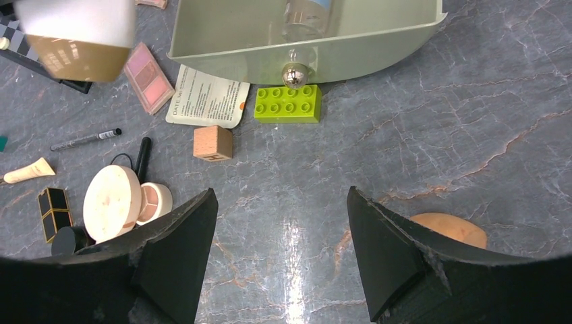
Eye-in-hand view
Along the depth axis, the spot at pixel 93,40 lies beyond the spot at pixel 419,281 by 109 mm.
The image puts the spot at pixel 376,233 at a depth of 105 mm.
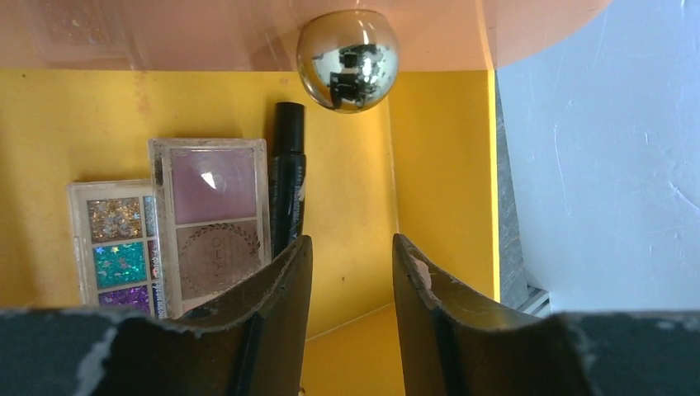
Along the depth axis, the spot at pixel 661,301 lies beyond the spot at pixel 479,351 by 365 mm.
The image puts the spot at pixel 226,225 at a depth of 156 mm.
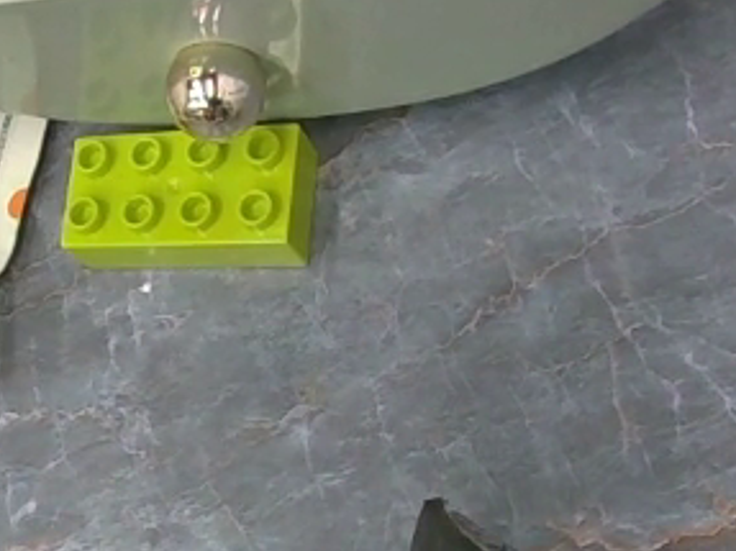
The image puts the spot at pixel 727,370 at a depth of 262 mm.
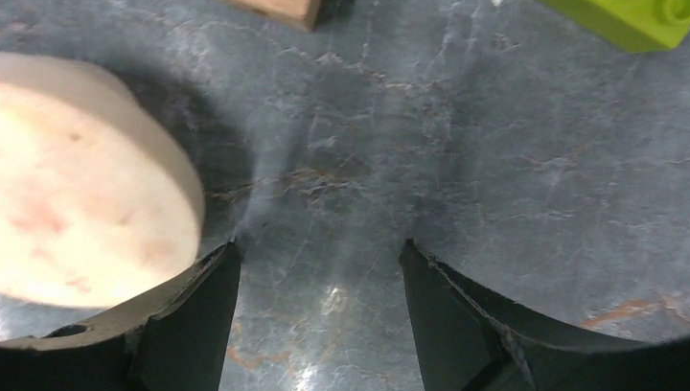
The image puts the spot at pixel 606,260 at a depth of 155 mm.
